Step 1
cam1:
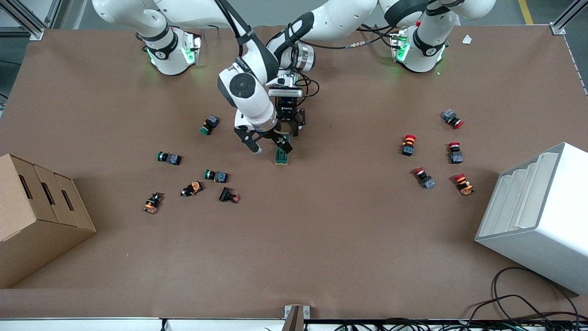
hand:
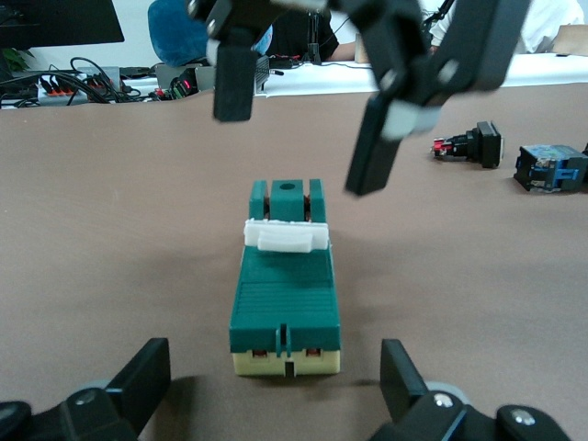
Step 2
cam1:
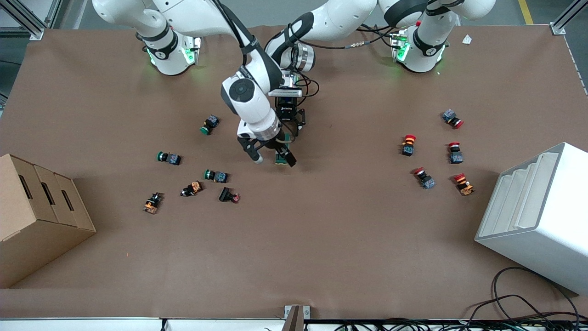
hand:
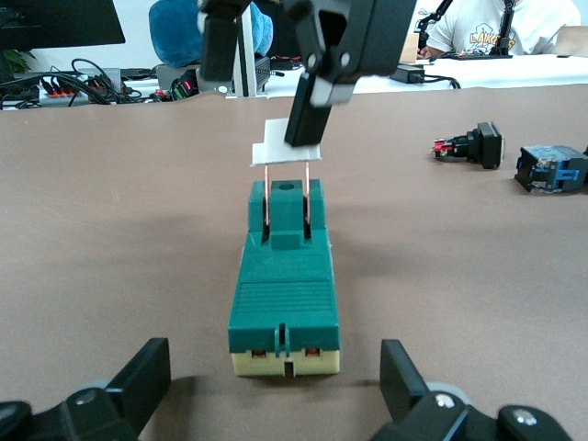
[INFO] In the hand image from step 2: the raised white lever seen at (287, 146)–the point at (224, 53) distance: 8.6 centimeters.
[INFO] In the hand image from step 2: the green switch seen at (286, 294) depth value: 14.9 centimeters.
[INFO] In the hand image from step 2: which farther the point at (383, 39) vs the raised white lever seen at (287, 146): The raised white lever seen at (287, 146).
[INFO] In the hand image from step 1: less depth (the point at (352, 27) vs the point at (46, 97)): The point at (352, 27).
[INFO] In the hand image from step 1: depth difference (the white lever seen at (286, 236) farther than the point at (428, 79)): 2.5 centimeters.
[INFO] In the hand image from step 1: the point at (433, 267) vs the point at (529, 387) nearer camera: The point at (529, 387).
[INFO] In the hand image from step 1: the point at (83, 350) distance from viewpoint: 16.5 centimeters.
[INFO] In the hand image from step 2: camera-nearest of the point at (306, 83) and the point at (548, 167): The point at (306, 83).
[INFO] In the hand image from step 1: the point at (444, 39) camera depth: 12.5 centimeters.
